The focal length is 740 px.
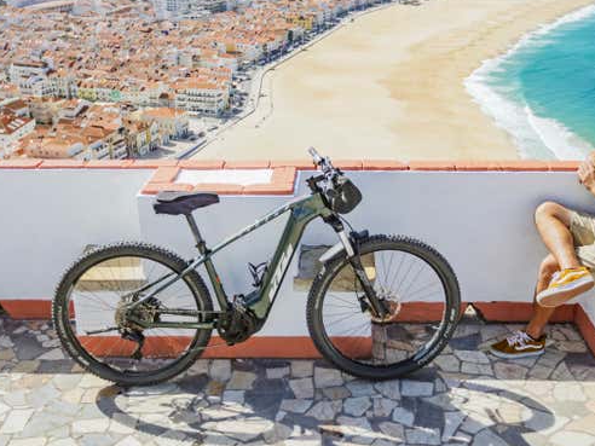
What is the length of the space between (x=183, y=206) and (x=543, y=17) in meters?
67.1

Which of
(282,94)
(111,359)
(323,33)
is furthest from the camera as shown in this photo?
(323,33)

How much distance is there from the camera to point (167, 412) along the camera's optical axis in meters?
3.46

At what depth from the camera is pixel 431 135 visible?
1183 inches

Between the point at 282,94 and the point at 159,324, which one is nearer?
the point at 159,324

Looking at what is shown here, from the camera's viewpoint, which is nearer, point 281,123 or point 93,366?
point 93,366

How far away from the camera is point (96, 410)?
11.4 feet

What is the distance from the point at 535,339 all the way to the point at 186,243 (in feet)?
6.19

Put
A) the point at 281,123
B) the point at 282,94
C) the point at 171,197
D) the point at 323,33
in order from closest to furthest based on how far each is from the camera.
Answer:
the point at 171,197 < the point at 281,123 < the point at 282,94 < the point at 323,33

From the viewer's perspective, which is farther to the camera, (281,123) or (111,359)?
(281,123)

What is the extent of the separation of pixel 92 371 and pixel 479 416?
1.83 meters

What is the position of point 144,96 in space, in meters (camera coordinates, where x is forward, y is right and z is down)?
(46.63, -9.61, -8.01)

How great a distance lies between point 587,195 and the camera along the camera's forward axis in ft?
12.8

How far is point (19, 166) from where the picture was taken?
163 inches

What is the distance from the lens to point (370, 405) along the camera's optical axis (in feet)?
11.3

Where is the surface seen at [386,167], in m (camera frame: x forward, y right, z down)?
(3.91, 0.48, -0.30)

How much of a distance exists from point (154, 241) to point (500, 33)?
56687mm

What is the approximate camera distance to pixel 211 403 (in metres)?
3.52

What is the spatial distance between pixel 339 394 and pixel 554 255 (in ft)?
4.18

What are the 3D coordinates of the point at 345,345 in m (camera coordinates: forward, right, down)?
(3.77, 0.24, 0.62)

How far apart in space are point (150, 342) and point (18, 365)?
66 centimetres

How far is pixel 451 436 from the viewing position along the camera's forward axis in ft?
10.5

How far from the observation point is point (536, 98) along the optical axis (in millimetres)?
35364
